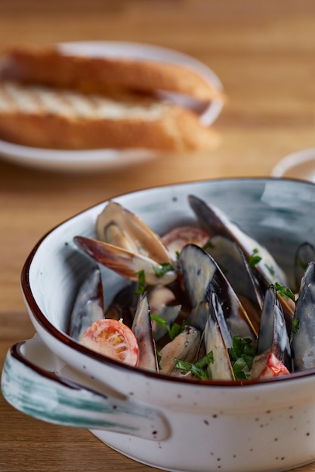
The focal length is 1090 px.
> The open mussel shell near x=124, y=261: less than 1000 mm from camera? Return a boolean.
true
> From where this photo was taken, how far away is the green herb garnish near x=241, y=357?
487 mm
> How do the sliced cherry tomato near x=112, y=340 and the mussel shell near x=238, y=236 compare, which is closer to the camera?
the sliced cherry tomato
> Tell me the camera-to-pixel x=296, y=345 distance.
479 mm
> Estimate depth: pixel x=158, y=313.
529 mm
